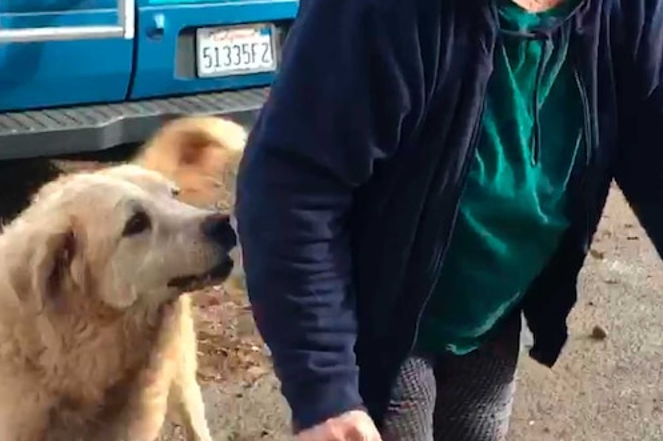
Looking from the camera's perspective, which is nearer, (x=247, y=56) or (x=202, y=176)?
(x=202, y=176)

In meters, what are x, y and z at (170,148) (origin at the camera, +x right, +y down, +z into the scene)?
(-0.43, -0.19, 3.25)

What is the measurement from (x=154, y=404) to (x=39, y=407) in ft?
0.85

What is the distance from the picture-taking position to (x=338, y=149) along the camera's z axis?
63.9 inches

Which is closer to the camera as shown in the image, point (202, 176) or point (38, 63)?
point (202, 176)

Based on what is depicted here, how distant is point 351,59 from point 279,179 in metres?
0.19

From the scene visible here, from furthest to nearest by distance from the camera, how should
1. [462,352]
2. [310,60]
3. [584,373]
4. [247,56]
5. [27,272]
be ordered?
1. [247,56]
2. [584,373]
3. [27,272]
4. [462,352]
5. [310,60]

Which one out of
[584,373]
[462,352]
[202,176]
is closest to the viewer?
[462,352]

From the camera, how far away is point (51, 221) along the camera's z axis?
102 inches

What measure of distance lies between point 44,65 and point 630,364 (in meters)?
2.30

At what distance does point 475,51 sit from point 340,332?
0.44 m

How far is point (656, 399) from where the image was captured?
12.3 feet

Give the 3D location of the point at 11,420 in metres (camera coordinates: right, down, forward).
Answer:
(-0.70, 0.44, 2.66)

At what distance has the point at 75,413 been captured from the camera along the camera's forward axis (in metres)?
2.66

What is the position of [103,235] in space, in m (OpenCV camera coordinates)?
(-0.48, 0.03, 2.56)

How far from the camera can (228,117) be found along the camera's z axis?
4638 millimetres

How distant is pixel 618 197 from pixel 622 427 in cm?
223

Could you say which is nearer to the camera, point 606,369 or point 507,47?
point 507,47

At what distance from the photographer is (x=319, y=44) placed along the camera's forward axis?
161 centimetres

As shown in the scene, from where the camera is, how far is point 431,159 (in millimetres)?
1710

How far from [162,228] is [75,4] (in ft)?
6.35

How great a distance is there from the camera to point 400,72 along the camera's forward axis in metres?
1.61

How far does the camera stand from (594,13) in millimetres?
1785
